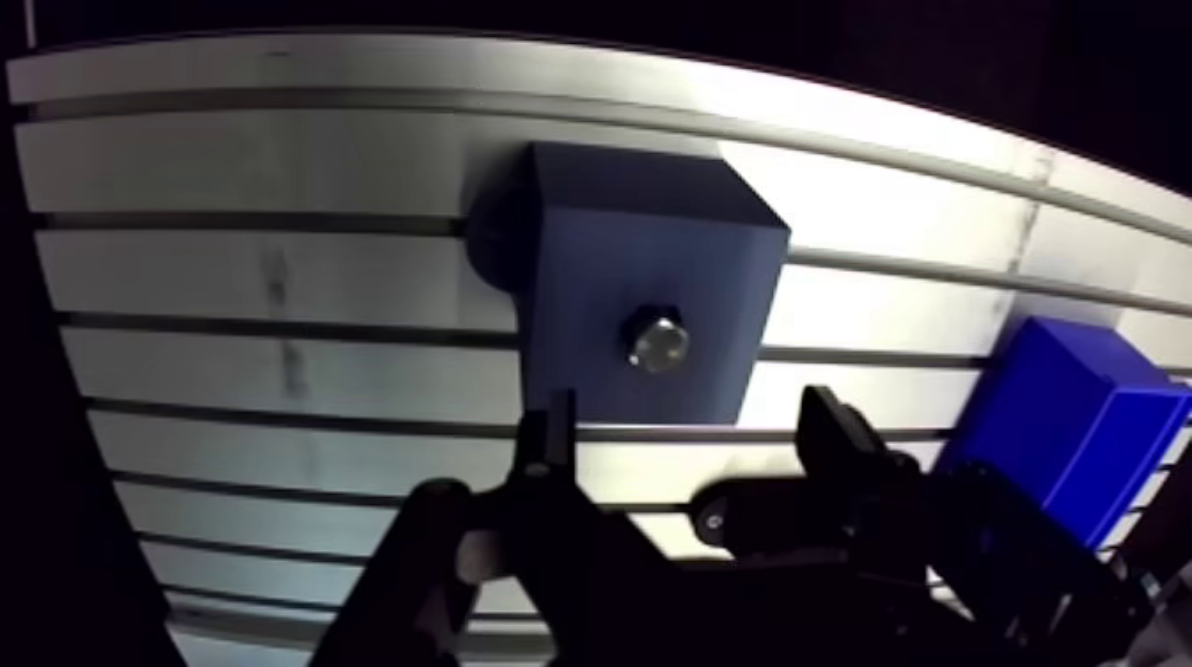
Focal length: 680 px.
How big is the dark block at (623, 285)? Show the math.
Real size: about 9.6 cm
Endpoints: (611, 421), (636, 151)
Apparent size = sqrt((636 - 611)^2 + (421 - 151)^2) = 271 px
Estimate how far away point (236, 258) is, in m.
0.254
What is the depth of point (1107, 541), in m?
0.462
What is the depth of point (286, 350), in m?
0.280
